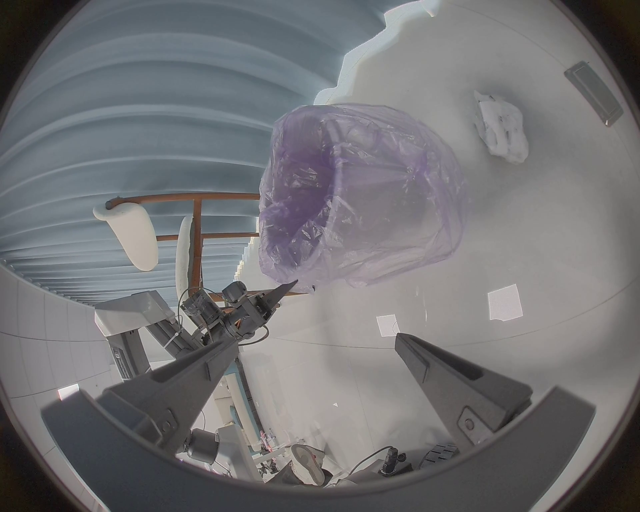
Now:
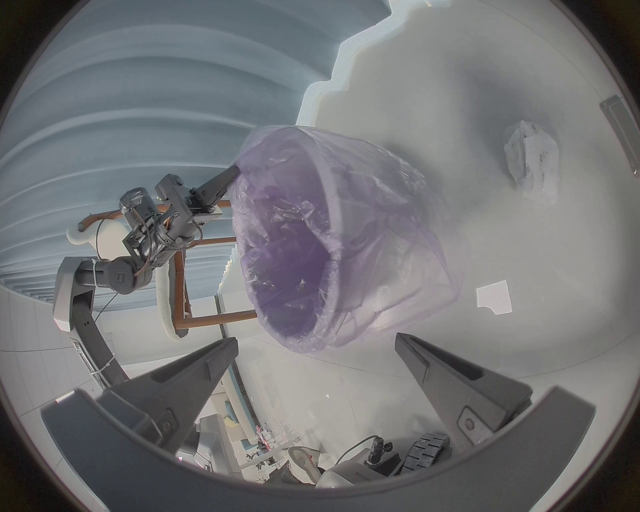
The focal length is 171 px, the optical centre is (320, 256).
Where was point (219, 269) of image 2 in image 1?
[231, 269]
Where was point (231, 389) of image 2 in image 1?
[237, 394]
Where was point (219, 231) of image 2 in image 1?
[235, 227]
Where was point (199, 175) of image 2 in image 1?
[221, 171]
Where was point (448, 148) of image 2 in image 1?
[434, 131]
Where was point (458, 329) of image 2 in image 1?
[460, 286]
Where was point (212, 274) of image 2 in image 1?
[225, 275]
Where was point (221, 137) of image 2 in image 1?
[243, 137]
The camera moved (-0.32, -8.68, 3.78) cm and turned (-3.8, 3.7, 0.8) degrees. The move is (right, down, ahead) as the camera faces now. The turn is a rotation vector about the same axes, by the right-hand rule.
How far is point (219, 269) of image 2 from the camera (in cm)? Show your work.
Same point in image 1: (231, 269)
Lens distortion: too large to triangulate
Depth by eye ≈ 172.5 cm
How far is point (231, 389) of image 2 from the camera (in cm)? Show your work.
Same point in image 1: (237, 394)
Lens distortion: too large to triangulate
Depth by eye ≈ 279.2 cm
